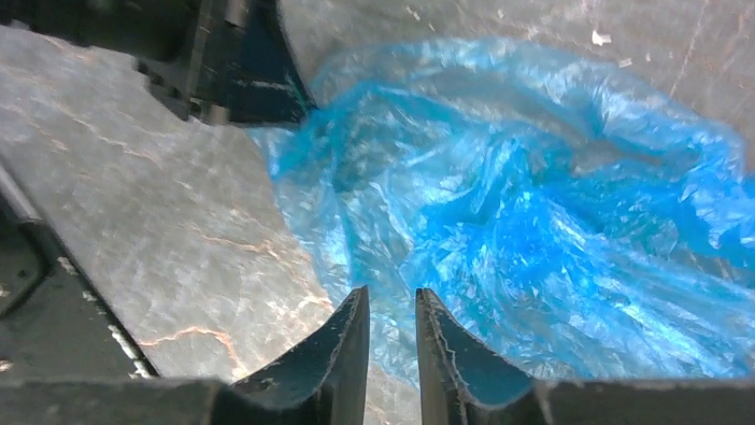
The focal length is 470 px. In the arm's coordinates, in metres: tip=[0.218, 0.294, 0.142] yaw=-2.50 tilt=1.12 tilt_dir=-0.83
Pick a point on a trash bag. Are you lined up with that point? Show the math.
Trash bag: at (495, 176)
Where the gripper would land if lowered straight down: (438, 321)
Error right in the image ≈ 0.037 m
Error up in the image ≈ 0.072 m
Image right, in the arm's axes = (cos(yaw), sin(yaw)) = (cos(-2.50), sin(-2.50)) = (-0.801, -0.598)
Image up, in the arm's axes = (-sin(yaw), cos(yaw)) = (0.598, -0.801)
Move = error right × image right + error up × image up = 0.037 × (-0.801, -0.598) + 0.072 × (0.598, -0.801) = (0.013, -0.080) m
New position = tip + move = (0.218, 0.294) + (0.013, -0.080) = (0.231, 0.214) m
Distance to move = √(0.013² + (-0.080)²) = 0.081 m
Lined up (within 0.02 m)? 0.081 ≥ 0.02, so no
